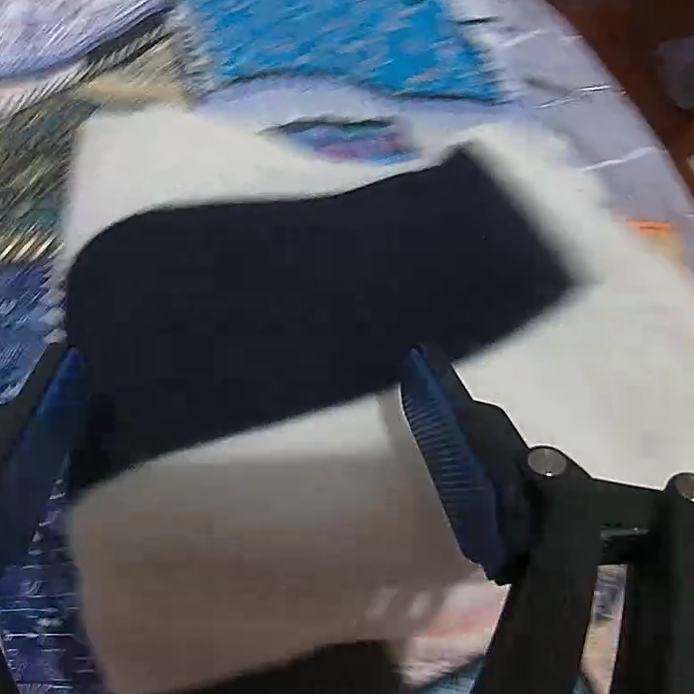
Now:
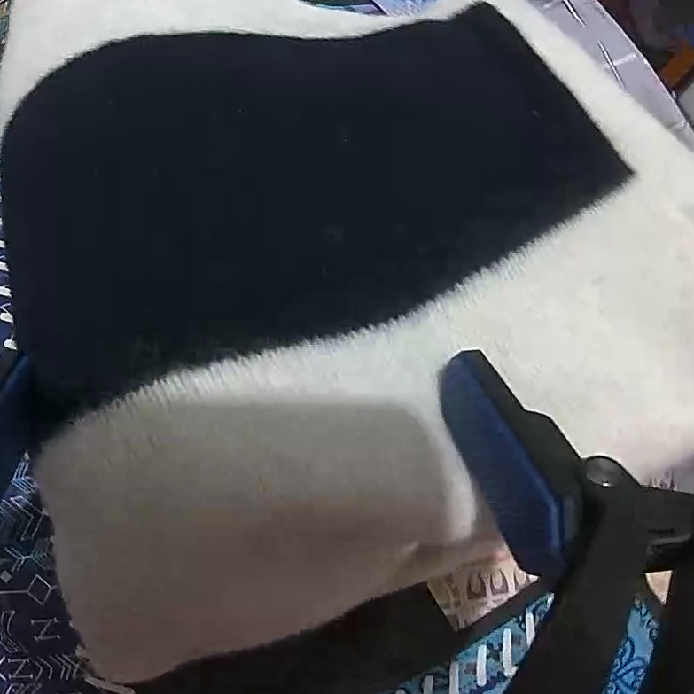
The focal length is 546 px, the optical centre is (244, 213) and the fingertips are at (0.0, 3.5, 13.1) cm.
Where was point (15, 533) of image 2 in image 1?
[65, 590]
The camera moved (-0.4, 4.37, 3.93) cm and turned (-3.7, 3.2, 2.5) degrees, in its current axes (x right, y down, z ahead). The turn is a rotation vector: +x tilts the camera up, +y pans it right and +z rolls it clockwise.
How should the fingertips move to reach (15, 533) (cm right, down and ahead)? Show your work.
In image 1: (65, 590)
Lens distortion: large, but it mostly cancels out here
With the camera's turn undone = (65, 590) rotated by (3.7, -3.2, -2.5) degrees = (55, 554)
Parallax in x = 55 - 15 = 40 px
Pixels from centre = 55 - 244 = -189 px
Depth = (focal length · move right - pixels from centre · move ahead) / parallax = (546 · (-0.4) - (-189) · 3.93) / 40 = (-218.4 - (-742.77)) / 40 = 524.37 / 40 = 13.1 cm
Right of the camera ≈ -6.8 cm
Down from the camera ≈ 9.5 cm
Offset = (right, down, depth) - fingertips = (-6.8, 9.5, 13.1) - (0.0, 3.5, 13.1) = (-6.8, 6.0, 0.0) cm
Would the fingertips close on that exact spot? no
